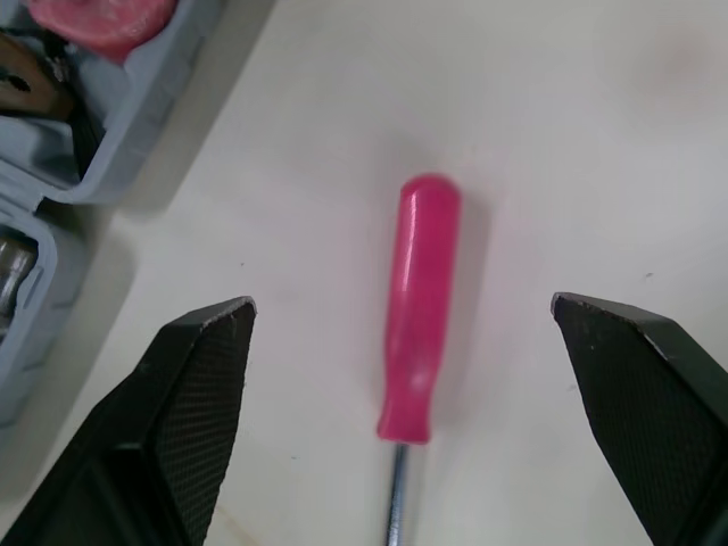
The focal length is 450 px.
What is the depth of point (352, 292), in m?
0.154
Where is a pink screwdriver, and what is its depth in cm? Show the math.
Location: (420, 308)
Edge pixels: (384, 356), (440, 363)
Size in pixels = √((440 - 384)² + (363 - 356)²) = 56 px
True size ≈ 1.9 cm
Distance = focal length × true size / size in pixels = 450 × 1.9 / 56 = 15.3 cm
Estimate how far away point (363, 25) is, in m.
0.156
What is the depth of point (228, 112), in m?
0.160
